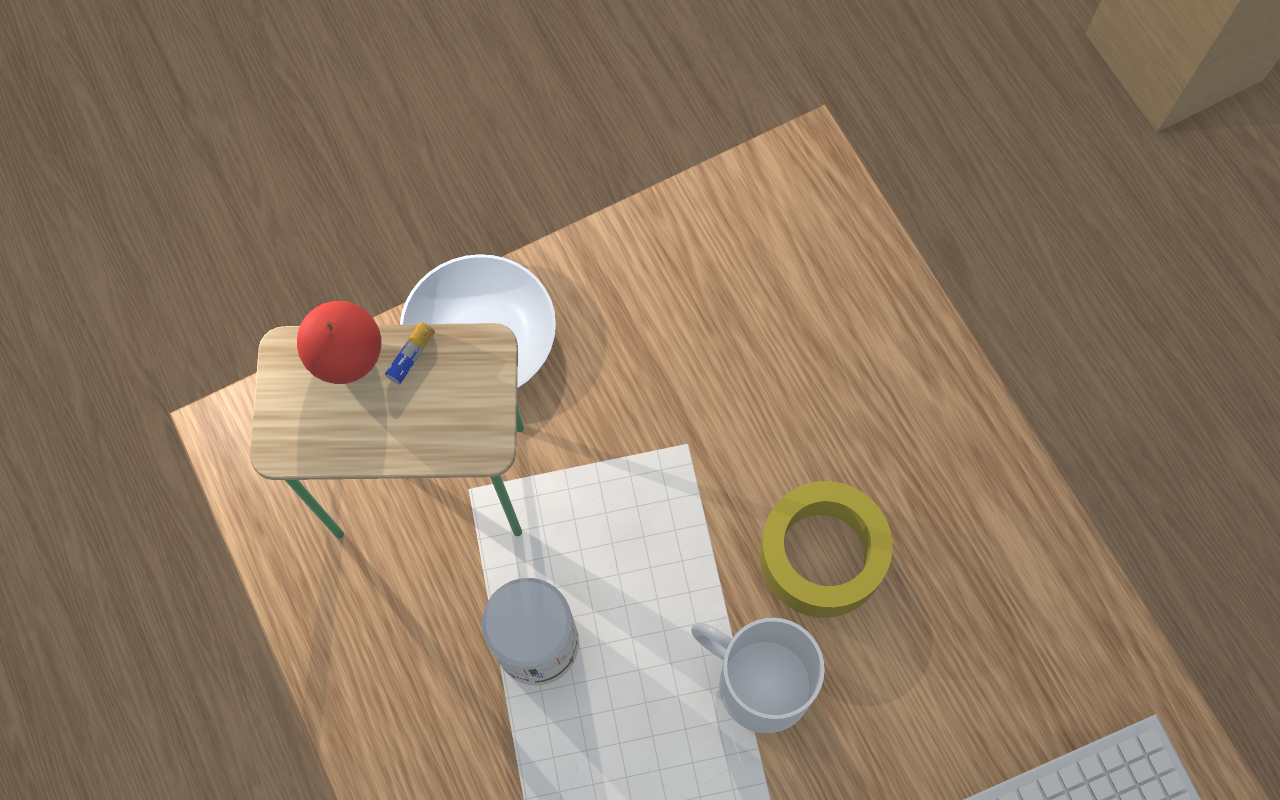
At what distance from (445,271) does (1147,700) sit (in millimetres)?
743

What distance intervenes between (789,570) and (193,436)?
0.57m

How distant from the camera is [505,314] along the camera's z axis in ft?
4.58

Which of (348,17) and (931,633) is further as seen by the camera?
(348,17)

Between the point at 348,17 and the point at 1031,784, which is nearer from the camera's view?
the point at 1031,784

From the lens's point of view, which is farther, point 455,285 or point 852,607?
point 455,285

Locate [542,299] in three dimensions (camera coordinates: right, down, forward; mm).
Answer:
(-92, -95, 1377)

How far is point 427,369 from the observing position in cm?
113.8

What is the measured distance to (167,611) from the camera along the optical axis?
2.27 meters

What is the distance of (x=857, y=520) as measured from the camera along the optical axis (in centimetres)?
129.6

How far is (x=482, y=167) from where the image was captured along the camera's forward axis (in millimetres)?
2510

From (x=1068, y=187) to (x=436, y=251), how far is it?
1074 millimetres

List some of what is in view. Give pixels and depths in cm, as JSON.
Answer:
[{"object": "mug", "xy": [766, 672], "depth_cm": 128.2}]

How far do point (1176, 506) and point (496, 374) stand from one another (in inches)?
59.49

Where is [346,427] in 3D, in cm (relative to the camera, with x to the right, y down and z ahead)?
(-22.6, 2.1, 112.4)

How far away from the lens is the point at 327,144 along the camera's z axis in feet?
8.30

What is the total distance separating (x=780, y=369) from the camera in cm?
137.9

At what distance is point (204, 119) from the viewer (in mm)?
2551
